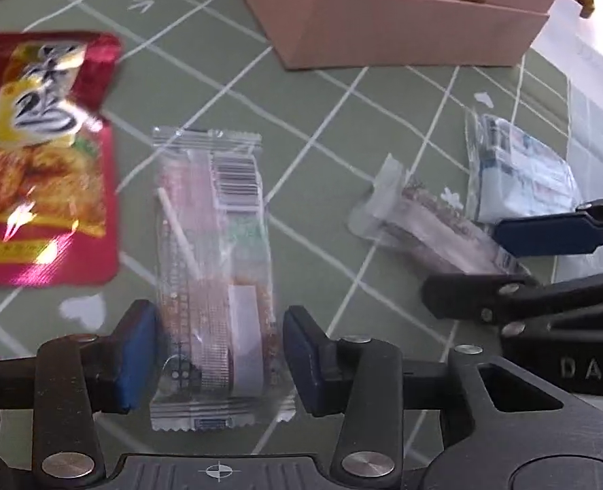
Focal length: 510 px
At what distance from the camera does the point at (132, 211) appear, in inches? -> around 7.4 in
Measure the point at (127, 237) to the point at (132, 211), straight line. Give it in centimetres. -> around 1.2 cm
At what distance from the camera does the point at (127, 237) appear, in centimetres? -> around 18.3 cm
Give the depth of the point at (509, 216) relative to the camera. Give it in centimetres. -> around 24.5 cm
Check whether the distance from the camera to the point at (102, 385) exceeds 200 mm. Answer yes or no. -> no
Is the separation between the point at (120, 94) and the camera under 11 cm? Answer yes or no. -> no
